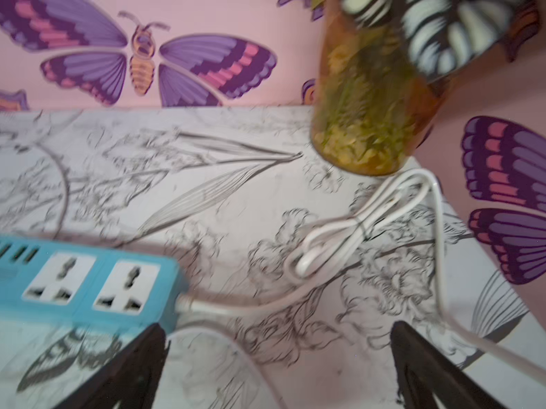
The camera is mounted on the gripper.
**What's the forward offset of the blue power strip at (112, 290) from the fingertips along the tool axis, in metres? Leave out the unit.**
0.059

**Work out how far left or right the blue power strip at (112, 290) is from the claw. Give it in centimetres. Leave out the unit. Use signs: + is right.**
-11.7

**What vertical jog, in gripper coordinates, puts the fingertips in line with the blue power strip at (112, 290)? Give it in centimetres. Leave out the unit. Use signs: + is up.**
-3.7

